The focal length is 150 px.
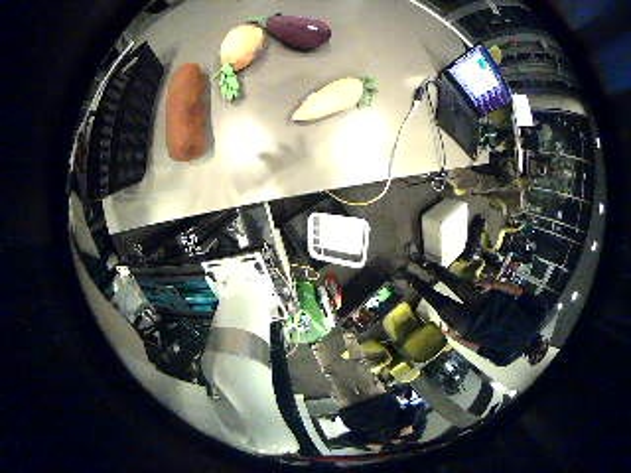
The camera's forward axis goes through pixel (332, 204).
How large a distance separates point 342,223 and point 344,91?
0.807 metres

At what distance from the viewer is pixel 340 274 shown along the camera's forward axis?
118.2 cm

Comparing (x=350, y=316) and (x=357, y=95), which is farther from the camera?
(x=350, y=316)

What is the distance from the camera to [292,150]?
29.8cm

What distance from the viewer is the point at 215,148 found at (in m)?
0.246

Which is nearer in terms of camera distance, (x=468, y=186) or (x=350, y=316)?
(x=350, y=316)

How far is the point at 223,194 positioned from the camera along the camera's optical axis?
26.6cm

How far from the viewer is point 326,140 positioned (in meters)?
0.317

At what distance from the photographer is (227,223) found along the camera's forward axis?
0.436 meters

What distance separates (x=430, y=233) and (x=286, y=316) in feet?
4.558

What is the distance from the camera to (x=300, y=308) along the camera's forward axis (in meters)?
0.804

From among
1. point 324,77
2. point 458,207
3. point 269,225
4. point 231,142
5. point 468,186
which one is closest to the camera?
point 231,142

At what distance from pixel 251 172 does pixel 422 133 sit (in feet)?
1.616

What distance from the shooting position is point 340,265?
1.169 meters

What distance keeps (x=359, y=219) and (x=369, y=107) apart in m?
0.618

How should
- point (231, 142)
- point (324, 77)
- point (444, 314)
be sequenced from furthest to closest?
point (444, 314) > point (324, 77) > point (231, 142)

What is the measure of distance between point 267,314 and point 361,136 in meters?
0.425

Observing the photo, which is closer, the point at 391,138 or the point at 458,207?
the point at 391,138

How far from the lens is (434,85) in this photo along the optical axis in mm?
392

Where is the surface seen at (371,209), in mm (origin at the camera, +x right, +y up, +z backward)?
(305, -98, -1184)

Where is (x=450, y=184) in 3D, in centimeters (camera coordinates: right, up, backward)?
(133.6, 15.6, -141.8)

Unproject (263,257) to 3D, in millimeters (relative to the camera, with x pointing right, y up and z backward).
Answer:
(-137, -114, -255)

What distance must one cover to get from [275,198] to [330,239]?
76.7cm
